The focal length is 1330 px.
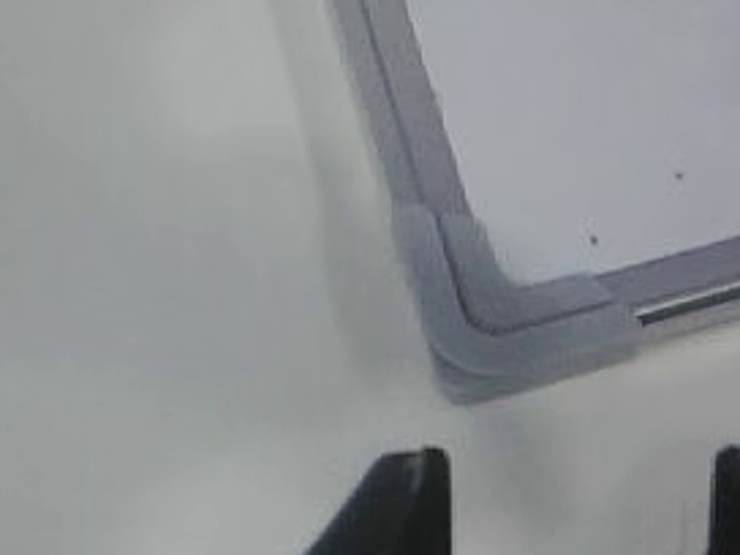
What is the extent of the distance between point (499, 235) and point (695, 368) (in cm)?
5.7

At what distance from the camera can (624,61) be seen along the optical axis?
34.1 centimetres

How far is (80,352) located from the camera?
1.078ft

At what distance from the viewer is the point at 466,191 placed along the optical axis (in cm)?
33.2

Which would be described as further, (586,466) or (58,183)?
(58,183)

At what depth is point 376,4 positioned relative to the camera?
355 mm

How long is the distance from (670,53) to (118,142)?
0.14 meters

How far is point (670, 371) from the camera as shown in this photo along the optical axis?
31.2 centimetres

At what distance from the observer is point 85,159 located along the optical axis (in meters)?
0.35

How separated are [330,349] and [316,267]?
21mm

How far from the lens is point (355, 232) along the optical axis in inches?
13.12

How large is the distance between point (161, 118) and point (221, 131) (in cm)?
1.6

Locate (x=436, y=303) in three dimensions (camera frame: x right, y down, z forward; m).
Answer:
(0.016, 0.006, 0.322)

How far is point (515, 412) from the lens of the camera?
0.31 meters

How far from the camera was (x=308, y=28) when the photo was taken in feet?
1.17

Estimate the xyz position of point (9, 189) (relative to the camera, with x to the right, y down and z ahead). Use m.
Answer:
(-0.088, -0.022, 0.347)

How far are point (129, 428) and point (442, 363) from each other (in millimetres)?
72

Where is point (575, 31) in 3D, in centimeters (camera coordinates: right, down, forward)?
(5.4, -6.5, 34.6)
